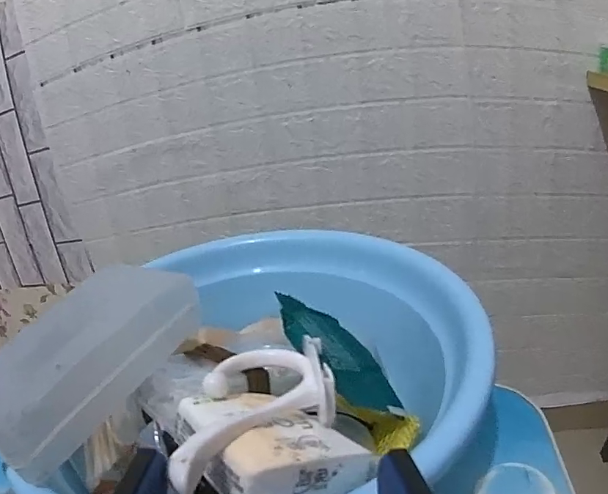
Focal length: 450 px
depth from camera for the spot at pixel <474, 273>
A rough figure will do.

721 mm

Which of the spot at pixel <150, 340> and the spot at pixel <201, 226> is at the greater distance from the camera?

the spot at pixel <201, 226>

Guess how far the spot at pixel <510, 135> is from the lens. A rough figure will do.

616 mm

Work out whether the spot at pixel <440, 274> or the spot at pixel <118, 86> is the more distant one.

the spot at pixel <118, 86>

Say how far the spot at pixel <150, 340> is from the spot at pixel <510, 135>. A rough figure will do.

614 mm

